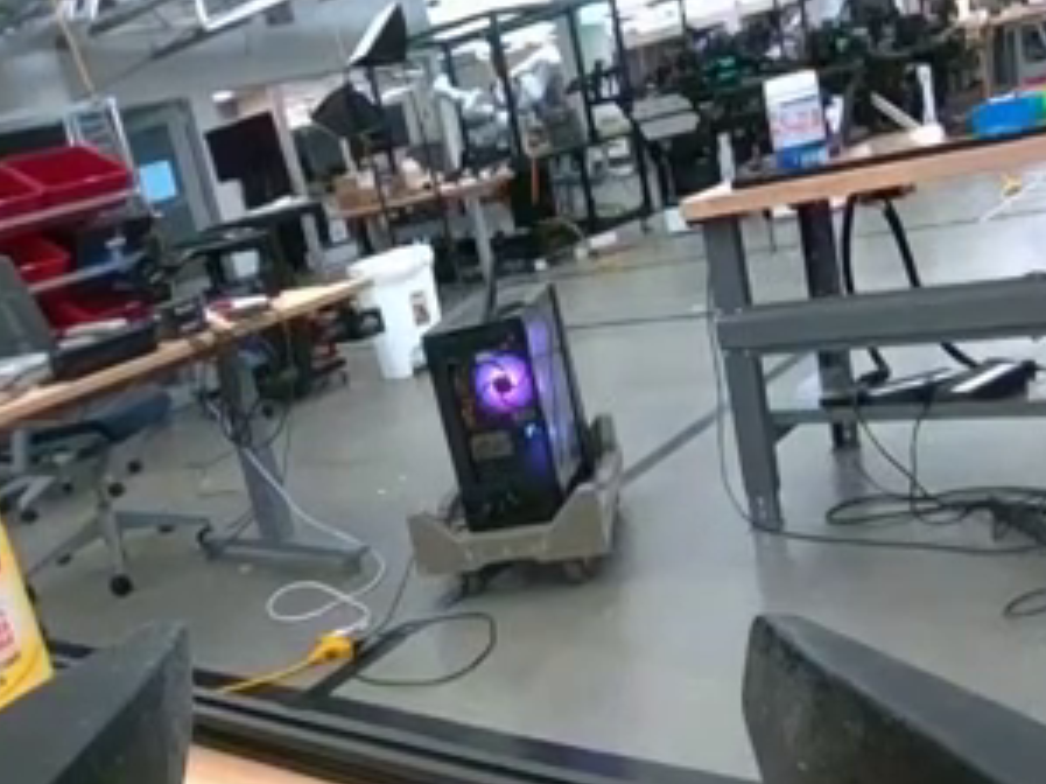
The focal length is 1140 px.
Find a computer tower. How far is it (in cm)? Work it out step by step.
Position in the image: (502, 372)
Endpoints: (489, 318), (537, 523)
Span in the image = √((537 − 489)² + (523 − 318)²) = 211 px
True span ≈ 47.8 cm
Depth = focal length × true span ÷ span in the image = 1140 × 47.8 ÷ 211 = 258.3 cm
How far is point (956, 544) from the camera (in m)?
2.323
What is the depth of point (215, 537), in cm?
335.7
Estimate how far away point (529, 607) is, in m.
2.540
